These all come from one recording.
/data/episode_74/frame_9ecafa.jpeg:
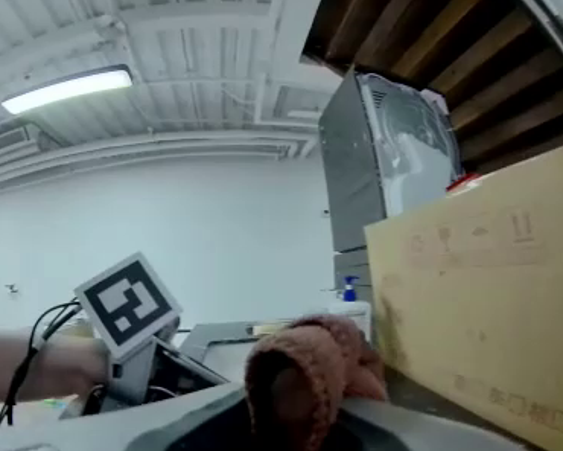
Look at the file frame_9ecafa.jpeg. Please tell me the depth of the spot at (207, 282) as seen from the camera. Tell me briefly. Close to 2.46 m.
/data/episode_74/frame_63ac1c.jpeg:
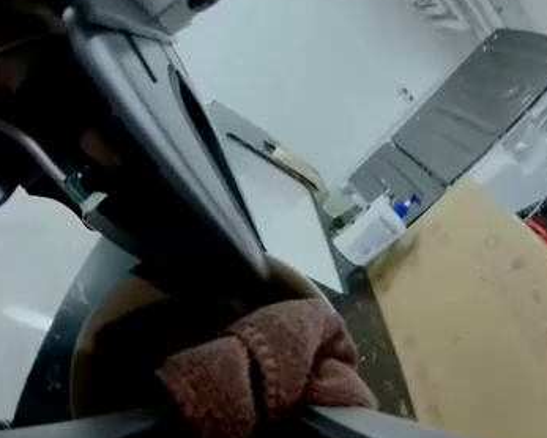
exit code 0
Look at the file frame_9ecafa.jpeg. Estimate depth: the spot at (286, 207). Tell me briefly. Around 2.88 m.
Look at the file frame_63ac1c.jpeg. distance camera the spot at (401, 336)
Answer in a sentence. That's 0.43 m.
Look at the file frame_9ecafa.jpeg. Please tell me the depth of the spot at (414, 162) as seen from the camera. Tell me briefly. 0.92 m, roughly.
